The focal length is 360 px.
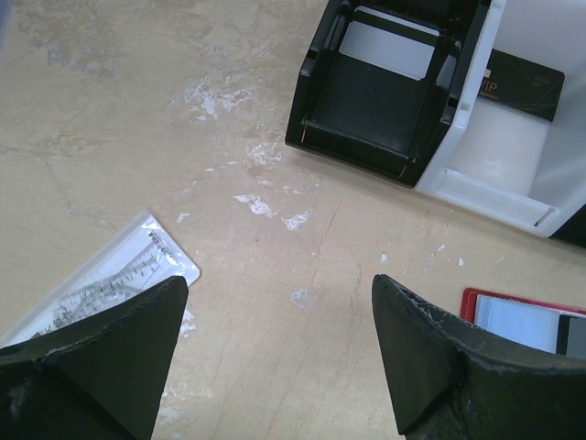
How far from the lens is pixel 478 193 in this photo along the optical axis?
29.4cm

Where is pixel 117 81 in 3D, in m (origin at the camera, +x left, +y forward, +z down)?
(0.182, 0.356, -0.143)

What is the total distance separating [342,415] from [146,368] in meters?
0.256

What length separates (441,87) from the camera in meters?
0.290

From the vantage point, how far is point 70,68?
1.177 feet

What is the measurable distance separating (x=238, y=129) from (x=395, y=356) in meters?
0.283

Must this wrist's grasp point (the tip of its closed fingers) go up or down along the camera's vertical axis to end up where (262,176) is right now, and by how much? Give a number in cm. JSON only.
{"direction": "up", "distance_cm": 6.9}

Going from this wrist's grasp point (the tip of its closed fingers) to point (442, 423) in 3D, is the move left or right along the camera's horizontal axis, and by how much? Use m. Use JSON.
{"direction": "right", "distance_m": 0.041}

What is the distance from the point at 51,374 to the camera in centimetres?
6.5

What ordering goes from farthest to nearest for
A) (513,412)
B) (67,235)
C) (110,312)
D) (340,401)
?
(67,235)
(340,401)
(110,312)
(513,412)

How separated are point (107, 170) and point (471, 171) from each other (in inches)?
13.73

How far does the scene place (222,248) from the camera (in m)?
0.332

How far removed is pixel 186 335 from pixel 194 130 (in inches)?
7.62

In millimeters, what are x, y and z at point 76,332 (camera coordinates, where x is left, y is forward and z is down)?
(53, 85, 26)

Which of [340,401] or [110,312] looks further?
[340,401]

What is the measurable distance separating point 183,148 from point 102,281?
145 mm

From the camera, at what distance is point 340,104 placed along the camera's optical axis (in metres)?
0.343

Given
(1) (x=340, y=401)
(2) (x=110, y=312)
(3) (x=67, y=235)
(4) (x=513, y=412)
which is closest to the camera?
(4) (x=513, y=412)

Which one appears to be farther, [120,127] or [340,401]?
[120,127]

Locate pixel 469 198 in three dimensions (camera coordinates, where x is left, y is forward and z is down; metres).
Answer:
(-0.144, 0.298, -0.021)

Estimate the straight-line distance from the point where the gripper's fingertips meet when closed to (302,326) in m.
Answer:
0.187

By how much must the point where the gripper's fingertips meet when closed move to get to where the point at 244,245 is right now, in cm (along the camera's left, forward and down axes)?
(4.2, 18.4, -0.4)

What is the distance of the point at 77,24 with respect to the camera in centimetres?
36.5

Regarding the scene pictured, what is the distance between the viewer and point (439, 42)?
0.348 meters

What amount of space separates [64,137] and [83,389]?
0.352 meters

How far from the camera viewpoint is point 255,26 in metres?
0.361

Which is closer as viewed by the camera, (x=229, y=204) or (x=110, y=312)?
(x=110, y=312)
